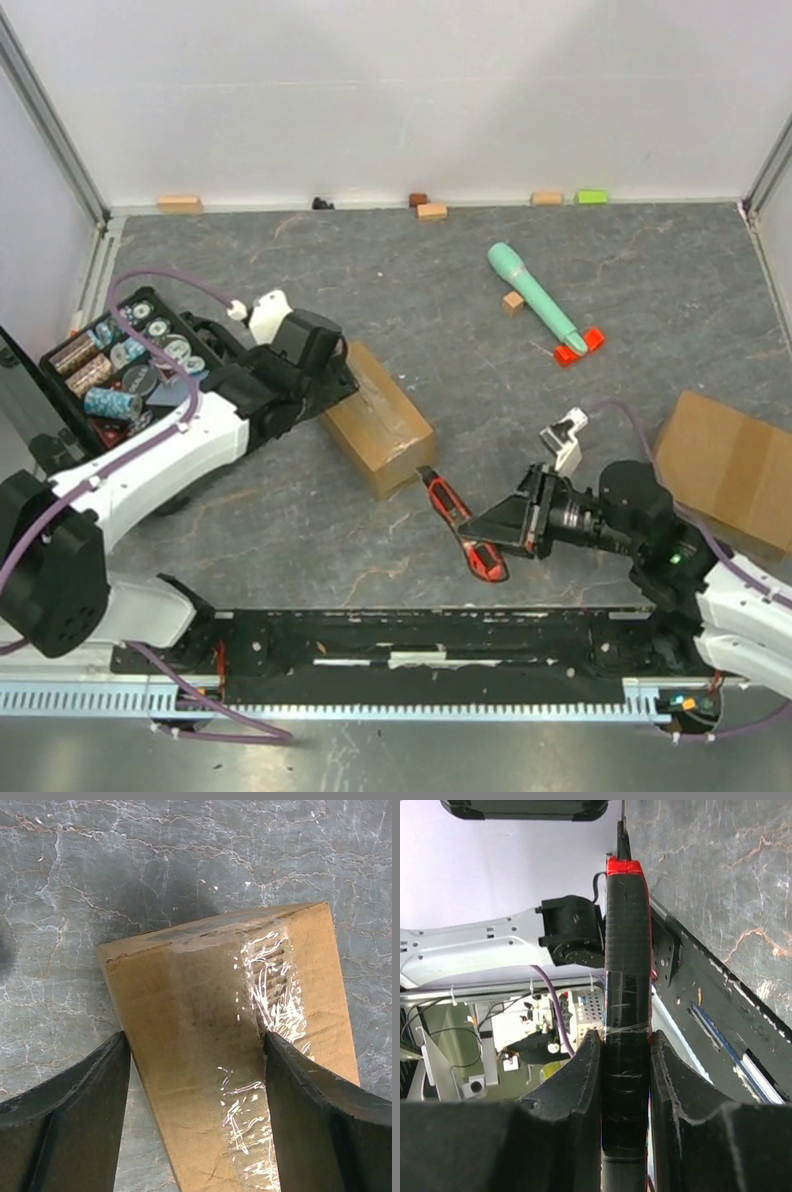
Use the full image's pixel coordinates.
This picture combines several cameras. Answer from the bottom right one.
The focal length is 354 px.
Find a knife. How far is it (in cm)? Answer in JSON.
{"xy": [625, 964], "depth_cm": 12.5}
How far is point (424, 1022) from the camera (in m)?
0.759
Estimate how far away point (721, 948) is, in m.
0.331
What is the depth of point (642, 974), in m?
0.125
